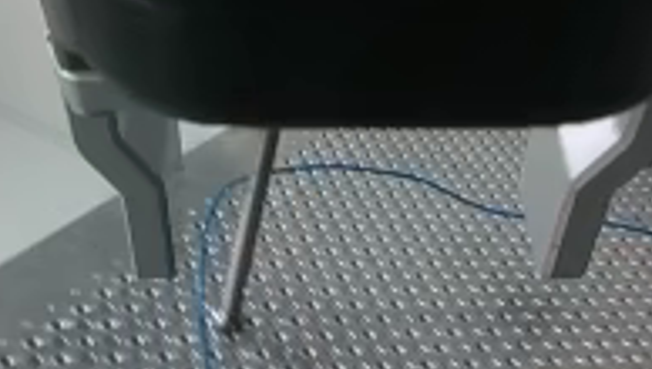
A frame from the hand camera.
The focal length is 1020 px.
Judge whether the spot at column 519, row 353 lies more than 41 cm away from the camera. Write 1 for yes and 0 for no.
1
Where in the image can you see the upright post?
column 243, row 239
